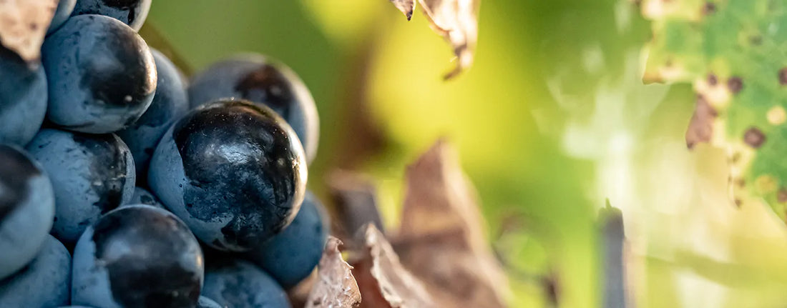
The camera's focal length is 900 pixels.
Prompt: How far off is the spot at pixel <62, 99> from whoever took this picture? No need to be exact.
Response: 3 in.

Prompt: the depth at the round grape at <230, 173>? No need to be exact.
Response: 3 in.

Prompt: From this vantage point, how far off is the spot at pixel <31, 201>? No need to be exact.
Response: 3 in.

